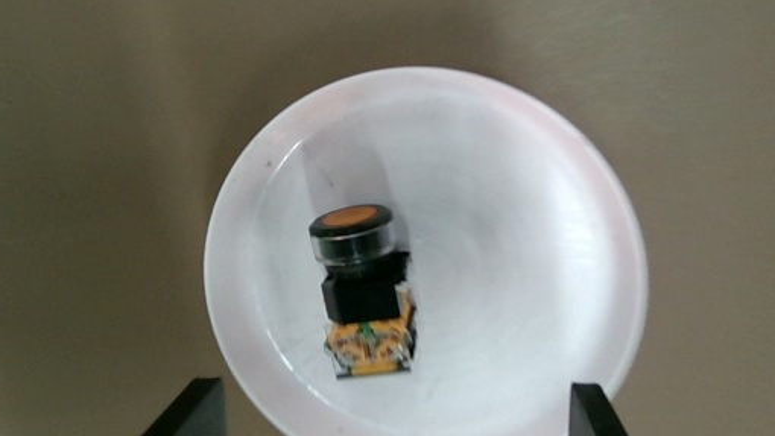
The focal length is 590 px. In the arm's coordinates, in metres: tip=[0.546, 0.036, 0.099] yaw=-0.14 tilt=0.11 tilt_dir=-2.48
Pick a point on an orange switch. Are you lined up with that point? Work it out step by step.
Orange switch: at (357, 295)
Going straight down, the gripper lands at: (431, 277)
Error right in the picture ≈ -0.027 m
Error up in the picture ≈ 0.002 m
Picture right, in the arm's axes = (cos(yaw), sin(yaw)) = (cos(-0.14), sin(-0.14)) = (0.990, -0.140)
Picture up, in the arm's axes = (-sin(yaw), cos(yaw)) = (0.140, 0.990)
Move = error right * picture right + error up * picture up = -0.027 * (0.990, -0.140) + 0.002 * (0.140, 0.990) = (-0.026, 0.006) m
New position = tip + move = (0.546, 0.036) + (-0.026, 0.006) = (0.520, 0.042) m
Length of the move = sqrt((-0.026)^2 + 0.006^2) = 0.027 m
Lined up (within 0.02 m)? 0.027 >= 0.02, so no
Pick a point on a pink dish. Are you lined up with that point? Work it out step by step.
Pink dish: at (558, 272)
Going straight down, the gripper lands at: (431, 277)
Error right in the picture ≈ 0.055 m
Error up in the picture ≈ 0.004 m
Picture right, in the arm's axes = (cos(yaw), sin(yaw)) = (cos(-0.14), sin(-0.14)) = (0.990, -0.140)
Picture up, in the arm's axes = (-sin(yaw), cos(yaw)) = (0.140, 0.990)
Move = error right * picture right + error up * picture up = 0.055 * (0.990, -0.140) + 0.004 * (0.140, 0.990) = (0.055, -0.004) m
New position = tip + move = (0.546, 0.036) + (0.055, -0.004) = (0.601, 0.032) m
Length of the move = sqrt(0.055^2 + (-0.004)^2) = 0.055 m
Lined up (within 0.02 m)? 0.055 >= 0.02, so no
